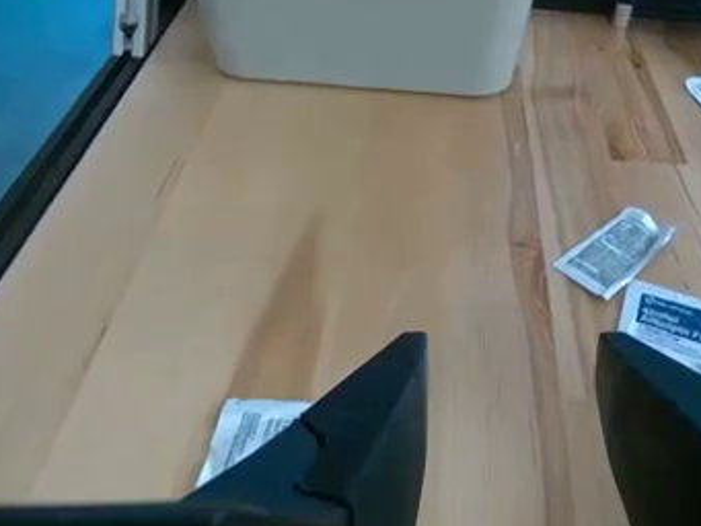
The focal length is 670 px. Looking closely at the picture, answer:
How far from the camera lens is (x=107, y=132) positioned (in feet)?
1.208

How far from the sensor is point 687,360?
9.89 inches

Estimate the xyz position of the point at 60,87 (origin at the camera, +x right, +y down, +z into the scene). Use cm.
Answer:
(-75.8, -46.9, 189.3)

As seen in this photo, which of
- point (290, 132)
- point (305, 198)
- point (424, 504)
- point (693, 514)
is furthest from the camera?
point (290, 132)

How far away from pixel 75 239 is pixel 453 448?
190 mm

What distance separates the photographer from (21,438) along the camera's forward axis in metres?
0.245

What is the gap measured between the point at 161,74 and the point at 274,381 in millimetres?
232

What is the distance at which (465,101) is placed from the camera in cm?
38.6

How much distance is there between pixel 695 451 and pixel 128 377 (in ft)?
0.747

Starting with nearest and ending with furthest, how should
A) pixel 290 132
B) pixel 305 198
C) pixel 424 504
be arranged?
pixel 424 504 → pixel 305 198 → pixel 290 132

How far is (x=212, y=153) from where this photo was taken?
0.356 m

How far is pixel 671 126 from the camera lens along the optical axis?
1.200 feet

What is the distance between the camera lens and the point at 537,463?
227 millimetres

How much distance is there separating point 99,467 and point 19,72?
198.1 cm

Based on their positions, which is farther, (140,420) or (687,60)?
(687,60)

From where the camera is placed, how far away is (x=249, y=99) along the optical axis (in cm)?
38.9

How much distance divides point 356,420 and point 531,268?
0.231 metres

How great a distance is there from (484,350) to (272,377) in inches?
3.21

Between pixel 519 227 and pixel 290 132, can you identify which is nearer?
pixel 519 227

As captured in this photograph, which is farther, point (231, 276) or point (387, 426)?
point (231, 276)

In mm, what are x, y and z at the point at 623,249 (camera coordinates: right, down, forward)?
(127, -6, 295)

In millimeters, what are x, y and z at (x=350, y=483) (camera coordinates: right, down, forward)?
(0, 20, 62)

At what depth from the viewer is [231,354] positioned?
0.265 m
